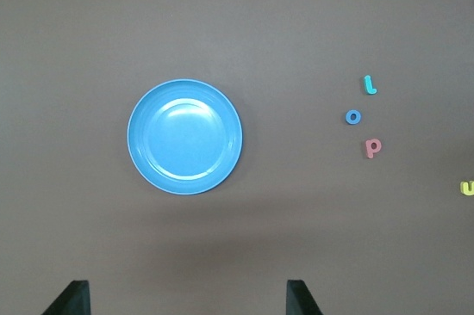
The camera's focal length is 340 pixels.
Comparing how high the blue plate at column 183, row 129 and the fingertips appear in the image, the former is higher.
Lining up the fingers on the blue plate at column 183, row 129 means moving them 3.7 cm left and 8.0 cm up.
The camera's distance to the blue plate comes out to 58.5 cm.
